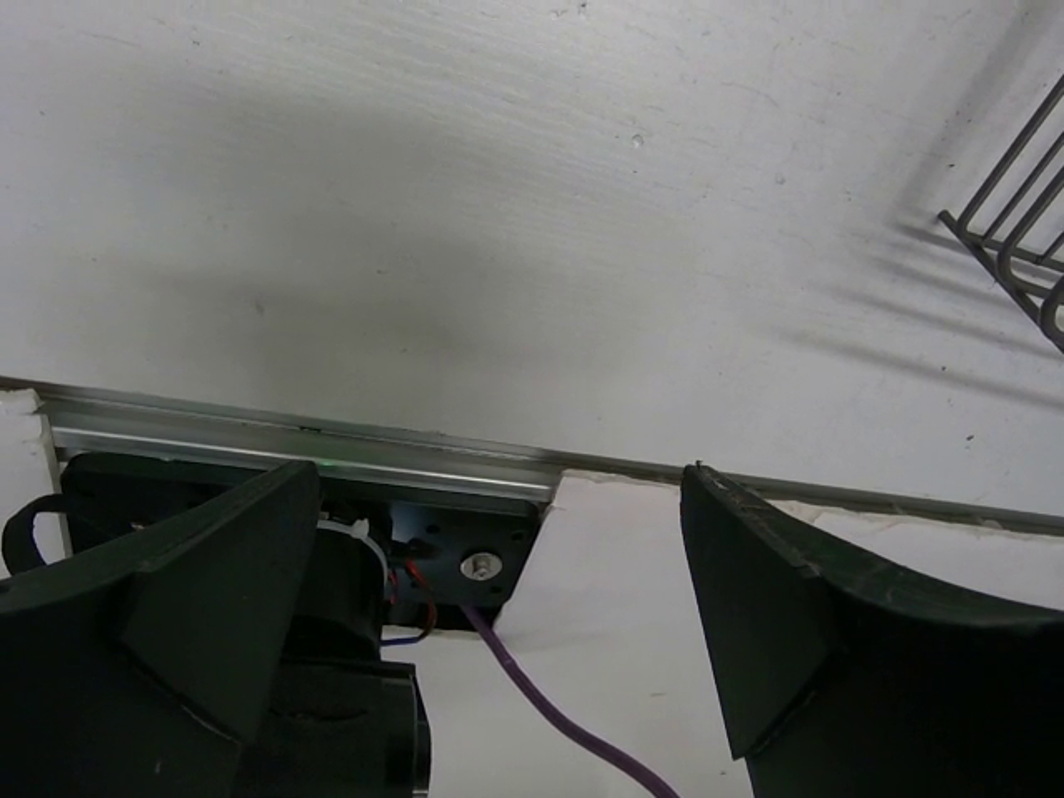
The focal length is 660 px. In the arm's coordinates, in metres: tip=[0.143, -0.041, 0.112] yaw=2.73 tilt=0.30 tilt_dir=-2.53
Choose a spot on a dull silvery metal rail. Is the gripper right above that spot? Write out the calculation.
Dull silvery metal rail: at (112, 423)
Going straight down, the gripper lands at: (459, 283)
Gap right in the image ≈ -0.137 m
Gap up in the image ≈ -0.051 m
Image right, in the arm's axes = (cos(yaw), sin(yaw)) = (cos(2.73), sin(2.73)) = (-0.916, 0.400)
Image up, in the arm's axes = (-sin(yaw), cos(yaw)) = (-0.400, -0.916)
Move = gap right * image right + gap up * image up = -0.137 * (-0.916, 0.400) + (-0.051) * (-0.400, -0.916) = (0.146, -0.008) m
New position = tip + move = (0.143, -0.041) + (0.146, -0.008) = (0.289, -0.049) m
Length of the move = sqrt(0.146^2 + (-0.008)^2) = 0.146 m
Lined up (within 0.02 m)? 0.146 >= 0.02, so no
